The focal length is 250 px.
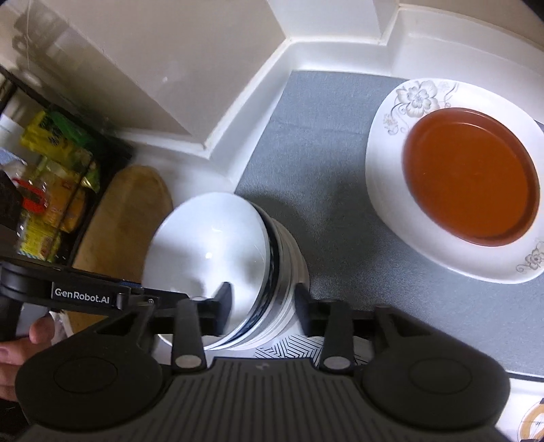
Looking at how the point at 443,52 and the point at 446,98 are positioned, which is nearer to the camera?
the point at 446,98

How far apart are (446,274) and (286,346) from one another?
0.15m

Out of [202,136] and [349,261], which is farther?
[202,136]

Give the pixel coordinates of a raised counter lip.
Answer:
(265, 68)

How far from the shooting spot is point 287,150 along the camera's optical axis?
0.29 meters

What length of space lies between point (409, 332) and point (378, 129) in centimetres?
20.8

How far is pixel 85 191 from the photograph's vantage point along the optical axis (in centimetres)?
43.1

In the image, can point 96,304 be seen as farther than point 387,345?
Yes

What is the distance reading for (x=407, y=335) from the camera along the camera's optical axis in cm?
6.9

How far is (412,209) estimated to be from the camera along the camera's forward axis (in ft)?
0.64

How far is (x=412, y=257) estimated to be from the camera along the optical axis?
0.20 metres

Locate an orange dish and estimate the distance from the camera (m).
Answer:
(473, 177), 0.179 m

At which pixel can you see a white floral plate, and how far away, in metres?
(391, 185), 0.203 metres

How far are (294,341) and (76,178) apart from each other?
0.50 metres

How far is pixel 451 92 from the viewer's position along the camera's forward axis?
193 mm

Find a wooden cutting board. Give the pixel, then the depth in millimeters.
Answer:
[122,218], 388 millimeters

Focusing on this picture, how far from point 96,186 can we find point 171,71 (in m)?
0.35

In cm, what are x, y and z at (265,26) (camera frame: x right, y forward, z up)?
(0.2, 26.6, 27.5)

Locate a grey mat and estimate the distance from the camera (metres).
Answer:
[326, 163], 0.263 metres

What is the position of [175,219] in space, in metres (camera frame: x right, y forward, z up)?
(-0.064, 0.179, 0.007)

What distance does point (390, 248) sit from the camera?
0.21 meters

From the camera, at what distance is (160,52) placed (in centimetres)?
18.8
